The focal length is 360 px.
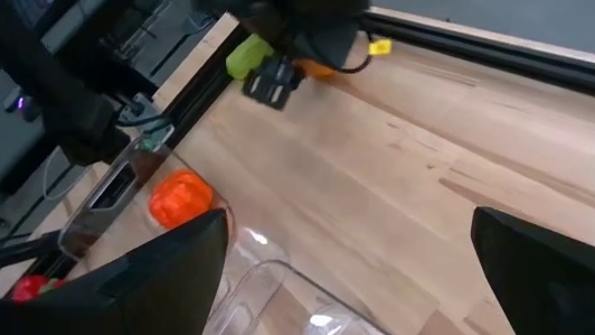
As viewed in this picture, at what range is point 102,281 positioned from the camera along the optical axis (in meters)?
0.066

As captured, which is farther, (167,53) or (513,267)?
(167,53)

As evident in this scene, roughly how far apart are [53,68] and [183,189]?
0.699 feet

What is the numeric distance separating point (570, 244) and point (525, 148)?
28.8 centimetres

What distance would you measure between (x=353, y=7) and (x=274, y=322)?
31.3 cm

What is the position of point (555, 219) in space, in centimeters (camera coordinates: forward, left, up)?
(28.2, -21.1, -4.2)

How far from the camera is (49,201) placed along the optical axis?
2.739 metres

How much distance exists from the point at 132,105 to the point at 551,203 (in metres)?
0.678

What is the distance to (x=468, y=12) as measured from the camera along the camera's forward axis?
1.498 metres

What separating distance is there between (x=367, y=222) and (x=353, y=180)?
5.3 cm

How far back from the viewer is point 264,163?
0.492 meters

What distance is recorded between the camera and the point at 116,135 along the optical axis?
0.564 meters

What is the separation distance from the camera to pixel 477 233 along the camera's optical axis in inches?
4.06

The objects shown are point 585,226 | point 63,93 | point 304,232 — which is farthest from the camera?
point 63,93

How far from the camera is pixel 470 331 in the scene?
0.280 meters

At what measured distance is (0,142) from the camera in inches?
34.35

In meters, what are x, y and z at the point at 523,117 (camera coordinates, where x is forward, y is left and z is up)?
(0.333, -0.218, 0.049)

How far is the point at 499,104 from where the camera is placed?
0.352 m

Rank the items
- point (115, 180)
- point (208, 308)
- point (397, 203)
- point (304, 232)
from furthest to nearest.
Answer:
point (115, 180)
point (304, 232)
point (397, 203)
point (208, 308)

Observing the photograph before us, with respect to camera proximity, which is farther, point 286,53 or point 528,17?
point 528,17

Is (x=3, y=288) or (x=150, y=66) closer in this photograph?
(x=3, y=288)

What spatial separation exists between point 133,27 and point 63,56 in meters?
2.916

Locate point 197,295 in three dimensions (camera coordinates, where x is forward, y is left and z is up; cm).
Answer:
(8.8, 2.4, -3.0)
